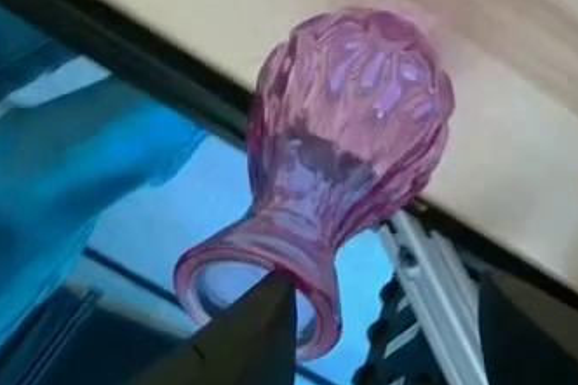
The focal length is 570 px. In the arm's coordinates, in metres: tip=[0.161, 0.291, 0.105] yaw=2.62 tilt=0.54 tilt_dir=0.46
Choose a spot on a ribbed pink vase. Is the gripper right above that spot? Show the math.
Ribbed pink vase: at (354, 91)
Where the gripper would land: (452, 122)
Offset right in the image ≈ -0.023 m
Offset up in the image ≈ 0.011 m
Image right, in the arm's axes = (cos(yaw), sin(yaw)) = (cos(2.62), sin(2.62)) = (-0.867, 0.498)
Image up, in the arm's axes = (-sin(yaw), cos(yaw)) = (-0.498, -0.867)
Move = offset right · image right + offset up · image up = -0.023 · (-0.867, 0.498) + 0.011 · (-0.498, -0.867) = (0.014, -0.021) m
Target = tip + move = (0.161, 0.291) + (0.014, -0.021) = (0.175, 0.270) m
Length of the move = √(0.014² + (-0.021)²) = 0.025 m
Lined up (within 0.02 m)? 0.025 ≥ 0.02, so no
